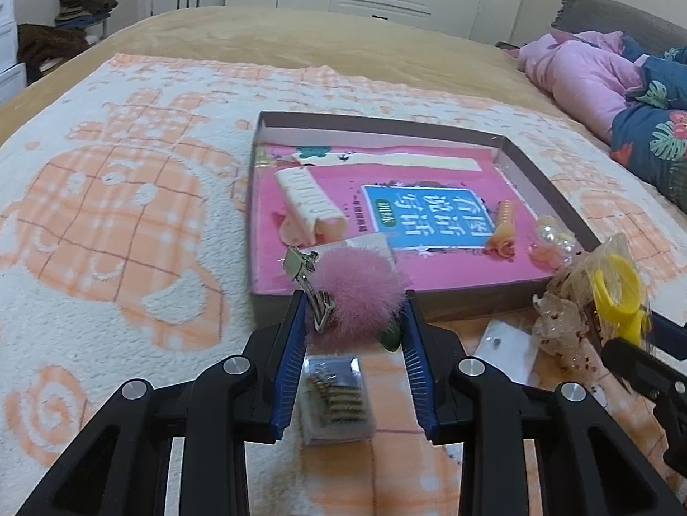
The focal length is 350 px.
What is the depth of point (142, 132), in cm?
32.5
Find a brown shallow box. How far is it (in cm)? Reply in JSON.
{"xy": [276, 129], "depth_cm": 34.0}
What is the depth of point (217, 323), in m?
0.186
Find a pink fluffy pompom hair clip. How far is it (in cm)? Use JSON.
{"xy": [354, 292], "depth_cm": 9.7}
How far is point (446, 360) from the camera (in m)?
0.080
